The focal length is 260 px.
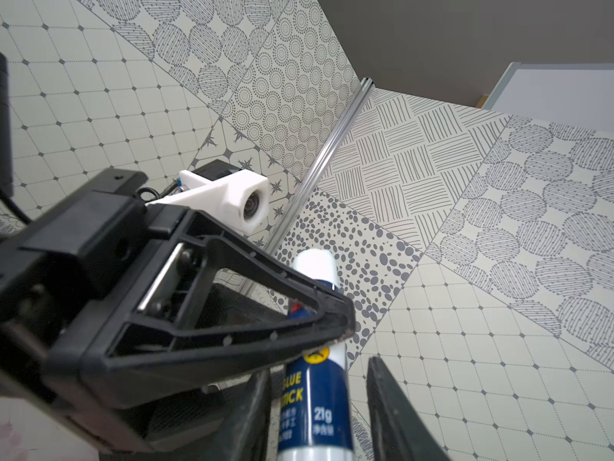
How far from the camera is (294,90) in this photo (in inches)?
25.73

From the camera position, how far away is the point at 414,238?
580mm

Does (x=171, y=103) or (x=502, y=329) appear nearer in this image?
(x=502, y=329)

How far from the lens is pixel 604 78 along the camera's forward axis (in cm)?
56.7

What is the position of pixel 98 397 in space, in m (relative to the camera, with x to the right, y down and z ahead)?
(-0.056, 0.042, 0.072)

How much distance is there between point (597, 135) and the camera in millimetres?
435

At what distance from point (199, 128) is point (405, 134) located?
1.662ft

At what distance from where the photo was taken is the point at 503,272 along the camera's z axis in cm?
46.1

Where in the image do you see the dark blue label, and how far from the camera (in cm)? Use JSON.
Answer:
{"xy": [317, 400], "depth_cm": 8.3}

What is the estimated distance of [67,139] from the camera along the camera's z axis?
446 mm

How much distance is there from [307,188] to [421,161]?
0.338m

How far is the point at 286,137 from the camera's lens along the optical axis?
0.704 m

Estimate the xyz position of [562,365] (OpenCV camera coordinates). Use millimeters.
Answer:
(395, 194, 387)

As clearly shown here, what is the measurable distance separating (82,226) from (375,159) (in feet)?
2.312

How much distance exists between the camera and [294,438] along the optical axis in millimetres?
78

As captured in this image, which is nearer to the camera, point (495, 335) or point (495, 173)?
point (495, 335)

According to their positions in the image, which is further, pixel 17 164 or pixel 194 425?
pixel 17 164

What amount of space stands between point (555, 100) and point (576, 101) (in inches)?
1.56
